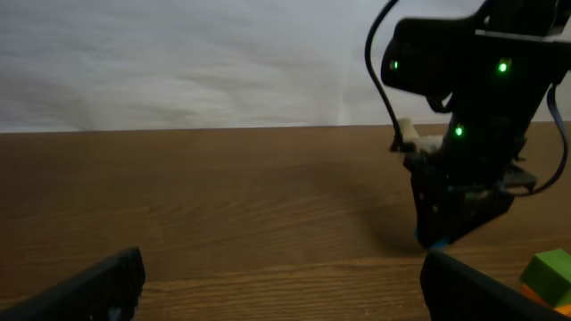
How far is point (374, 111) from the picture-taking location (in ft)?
2.22

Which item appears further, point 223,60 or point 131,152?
point 223,60

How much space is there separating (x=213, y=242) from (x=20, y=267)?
199 millimetres

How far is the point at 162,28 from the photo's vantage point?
1.701 ft

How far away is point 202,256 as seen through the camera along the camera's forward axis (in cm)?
32.4

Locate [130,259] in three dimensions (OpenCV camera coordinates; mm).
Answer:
(-47, 31, 91)

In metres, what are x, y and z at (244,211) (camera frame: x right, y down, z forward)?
(-0.046, 0.069, 0.396)

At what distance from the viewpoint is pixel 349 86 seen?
635mm

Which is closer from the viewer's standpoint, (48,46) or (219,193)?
(219,193)

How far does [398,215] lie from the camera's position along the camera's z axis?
0.40 m

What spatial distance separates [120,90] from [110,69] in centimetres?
4.3

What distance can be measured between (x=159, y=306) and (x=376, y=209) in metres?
0.30

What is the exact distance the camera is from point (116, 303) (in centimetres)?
8.5

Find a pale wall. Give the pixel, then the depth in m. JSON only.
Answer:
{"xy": [178, 61], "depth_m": 0.552}

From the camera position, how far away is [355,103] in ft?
2.17

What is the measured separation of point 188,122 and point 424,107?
1.807 feet

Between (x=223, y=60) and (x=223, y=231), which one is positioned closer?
(x=223, y=231)

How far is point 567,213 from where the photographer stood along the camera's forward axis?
0.42 metres
